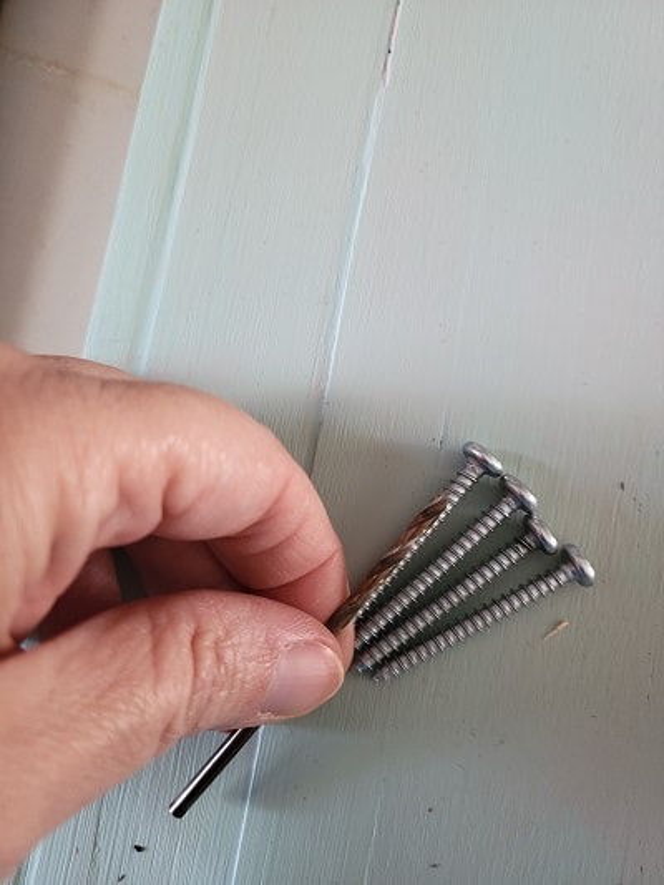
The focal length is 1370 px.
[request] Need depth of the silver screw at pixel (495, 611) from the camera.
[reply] The estimated depth of the silver screw at pixel (495, 611) from the camera is 27.0 centimetres.
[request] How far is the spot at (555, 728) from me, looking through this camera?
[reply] The z-distance from the camera to the spot at (555, 728) is 26.6 centimetres.
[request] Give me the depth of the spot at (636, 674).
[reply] Measured from the camera, the spot at (636, 674) is 26.6 centimetres away.
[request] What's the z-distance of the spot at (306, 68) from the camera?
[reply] The camera sees the spot at (306, 68) at a depth of 30.3 centimetres.
